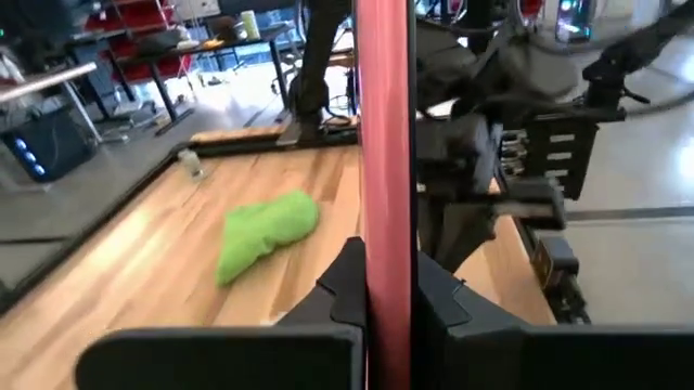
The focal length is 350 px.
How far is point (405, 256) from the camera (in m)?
0.071
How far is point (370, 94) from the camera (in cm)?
6.8
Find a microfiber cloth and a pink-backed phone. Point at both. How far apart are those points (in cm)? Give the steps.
Microfiber cloth: pixel (268, 225), depth ≈ 54.1 cm
Pink-backed phone: pixel (388, 180), depth ≈ 6.9 cm
Gap across the image ≈ 14.0 cm
Depth gap = 54.1 − 6.9 = 47.2 cm
Straight-line distance = √(gap across the image² + depth gap²) = √(14.0² + 47.2²) = 49.2 cm
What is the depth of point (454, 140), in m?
0.295
